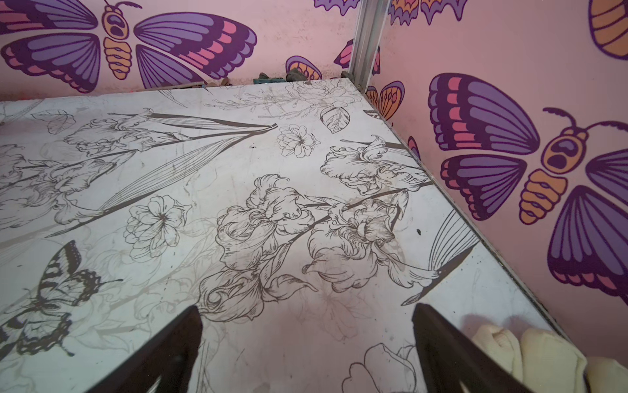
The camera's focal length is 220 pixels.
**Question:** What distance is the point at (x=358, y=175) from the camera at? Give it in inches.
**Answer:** 10 in.

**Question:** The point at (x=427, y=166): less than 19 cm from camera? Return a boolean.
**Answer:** False

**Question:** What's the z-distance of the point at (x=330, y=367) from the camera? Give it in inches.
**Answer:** 6 in.

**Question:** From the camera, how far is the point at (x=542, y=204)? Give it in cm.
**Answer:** 21 cm.

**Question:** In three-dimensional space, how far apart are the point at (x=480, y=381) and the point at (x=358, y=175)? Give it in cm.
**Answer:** 21 cm.

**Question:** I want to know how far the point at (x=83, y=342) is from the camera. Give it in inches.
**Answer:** 6 in.

